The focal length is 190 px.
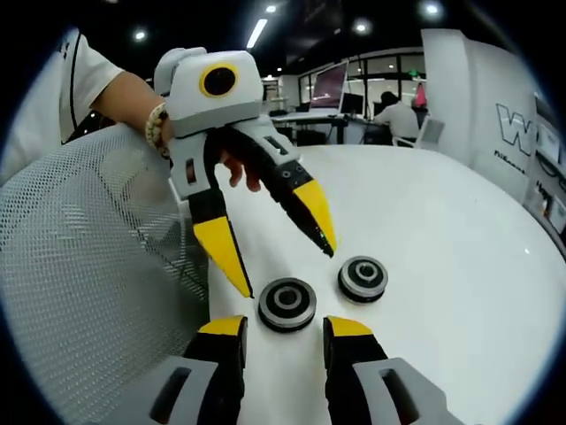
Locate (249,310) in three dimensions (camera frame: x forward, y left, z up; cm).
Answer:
(14.0, 2.9, -7.1)

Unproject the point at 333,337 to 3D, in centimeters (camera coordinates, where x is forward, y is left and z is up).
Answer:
(7.8, -2.4, -5.7)

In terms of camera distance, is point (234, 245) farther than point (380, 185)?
No

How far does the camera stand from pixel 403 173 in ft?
1.256

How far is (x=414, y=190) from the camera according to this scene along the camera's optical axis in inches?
12.12

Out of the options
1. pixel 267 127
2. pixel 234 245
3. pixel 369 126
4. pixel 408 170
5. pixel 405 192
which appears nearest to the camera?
pixel 234 245

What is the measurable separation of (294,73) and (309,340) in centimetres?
552.9

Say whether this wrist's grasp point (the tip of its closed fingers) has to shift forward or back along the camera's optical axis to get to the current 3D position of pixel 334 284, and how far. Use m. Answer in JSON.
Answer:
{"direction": "forward", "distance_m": 0.032}

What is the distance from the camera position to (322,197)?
11.8cm

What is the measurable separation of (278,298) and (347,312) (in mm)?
59

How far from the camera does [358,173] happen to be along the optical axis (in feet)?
1.223

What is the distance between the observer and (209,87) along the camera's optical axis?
96mm

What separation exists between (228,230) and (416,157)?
2.369ft

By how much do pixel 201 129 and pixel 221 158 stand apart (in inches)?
1.88

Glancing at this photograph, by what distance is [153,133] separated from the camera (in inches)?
6.19

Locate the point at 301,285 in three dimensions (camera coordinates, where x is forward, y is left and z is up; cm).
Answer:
(13.6, -1.2, -4.7)

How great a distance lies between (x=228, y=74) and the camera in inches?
3.79

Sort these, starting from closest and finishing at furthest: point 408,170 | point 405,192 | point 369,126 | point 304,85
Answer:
1. point 405,192
2. point 408,170
3. point 369,126
4. point 304,85

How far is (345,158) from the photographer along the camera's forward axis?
1.502ft

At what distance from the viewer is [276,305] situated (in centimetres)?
12.3

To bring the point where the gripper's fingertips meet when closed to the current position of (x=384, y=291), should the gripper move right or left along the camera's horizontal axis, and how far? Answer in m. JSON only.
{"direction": "right", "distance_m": 0.078}

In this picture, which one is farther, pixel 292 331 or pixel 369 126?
pixel 369 126

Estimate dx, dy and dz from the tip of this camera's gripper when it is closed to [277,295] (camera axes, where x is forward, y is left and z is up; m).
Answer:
(0.003, 0.010, 0.010)

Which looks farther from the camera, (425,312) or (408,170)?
(408,170)

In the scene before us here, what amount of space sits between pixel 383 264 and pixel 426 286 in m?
0.055

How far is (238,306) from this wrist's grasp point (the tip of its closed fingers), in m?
0.047

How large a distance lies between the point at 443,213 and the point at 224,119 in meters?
0.353
